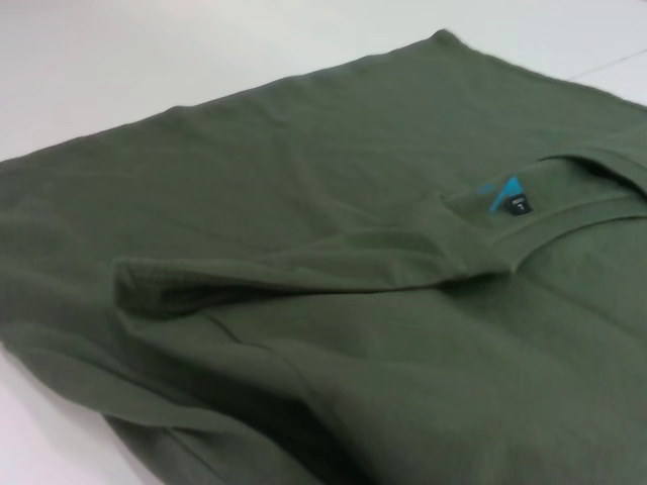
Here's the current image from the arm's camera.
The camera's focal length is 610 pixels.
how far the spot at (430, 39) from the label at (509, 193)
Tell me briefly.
About 30.9 centimetres, straight-line.
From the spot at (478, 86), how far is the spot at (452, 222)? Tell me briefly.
Straight line: 23.1 centimetres.
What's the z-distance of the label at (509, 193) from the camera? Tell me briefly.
It's 40.7 centimetres away.
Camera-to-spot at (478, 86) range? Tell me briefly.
The camera is 55.7 centimetres from the spot at (478, 86).
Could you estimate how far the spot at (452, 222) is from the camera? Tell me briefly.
Roughly 37.7 centimetres.
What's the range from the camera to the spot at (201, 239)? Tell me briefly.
Looks like 36.5 centimetres.
